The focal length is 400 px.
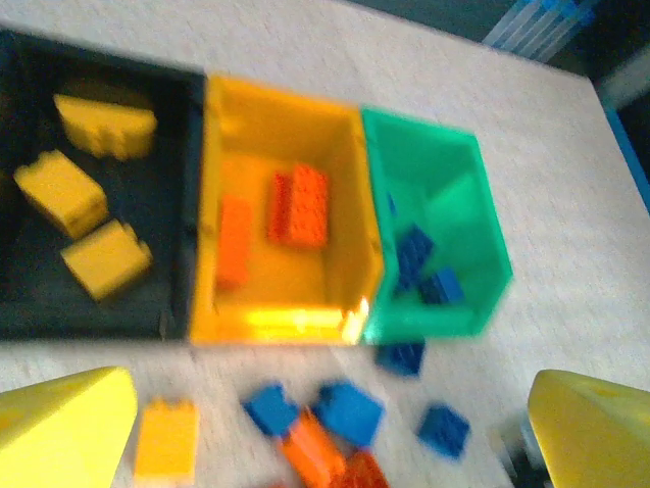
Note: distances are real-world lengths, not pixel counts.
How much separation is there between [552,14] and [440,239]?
1.331 feet

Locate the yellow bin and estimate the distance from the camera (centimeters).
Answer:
[275,324], 26.8 centimeters

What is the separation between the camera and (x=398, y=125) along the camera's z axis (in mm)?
331

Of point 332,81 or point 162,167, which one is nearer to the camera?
point 162,167

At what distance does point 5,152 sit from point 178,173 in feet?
0.37

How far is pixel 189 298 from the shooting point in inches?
9.22

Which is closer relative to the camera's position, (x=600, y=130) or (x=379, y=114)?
(x=379, y=114)

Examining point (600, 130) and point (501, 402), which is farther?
point (600, 130)

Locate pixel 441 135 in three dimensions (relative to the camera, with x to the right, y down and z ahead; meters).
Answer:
(0.103, -0.096, 0.350)

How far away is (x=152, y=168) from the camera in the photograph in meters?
0.31

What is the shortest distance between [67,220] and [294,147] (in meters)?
0.18

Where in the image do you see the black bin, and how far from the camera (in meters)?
(82, 318), 0.226 meters

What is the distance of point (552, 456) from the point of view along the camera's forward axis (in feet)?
0.28

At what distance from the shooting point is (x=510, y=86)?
572 mm

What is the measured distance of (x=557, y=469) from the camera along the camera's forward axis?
8.4 cm

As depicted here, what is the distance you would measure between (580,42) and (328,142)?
1.695 feet

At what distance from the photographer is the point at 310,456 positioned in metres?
0.26

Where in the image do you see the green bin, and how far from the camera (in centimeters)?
[428, 321], 31.4 centimeters

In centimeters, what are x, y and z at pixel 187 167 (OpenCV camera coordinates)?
(-8.5, -4.7, 24.3)

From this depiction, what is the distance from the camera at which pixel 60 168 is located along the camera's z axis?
25.6 cm
